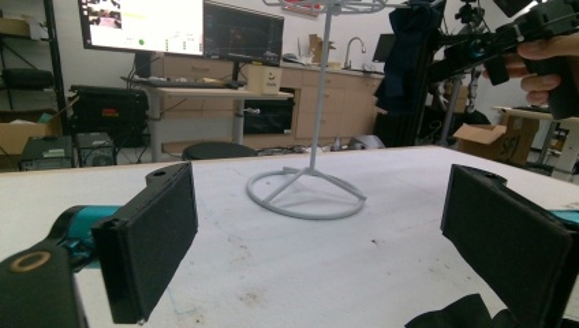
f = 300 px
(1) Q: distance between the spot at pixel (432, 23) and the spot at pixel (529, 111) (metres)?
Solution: About 1.97 meters.
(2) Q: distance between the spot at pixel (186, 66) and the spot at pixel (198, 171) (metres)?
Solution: About 2.28 meters.
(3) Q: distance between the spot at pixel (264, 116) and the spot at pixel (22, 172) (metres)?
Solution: About 2.62 meters.
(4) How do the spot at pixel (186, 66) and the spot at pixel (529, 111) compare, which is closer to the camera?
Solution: The spot at pixel (529, 111).
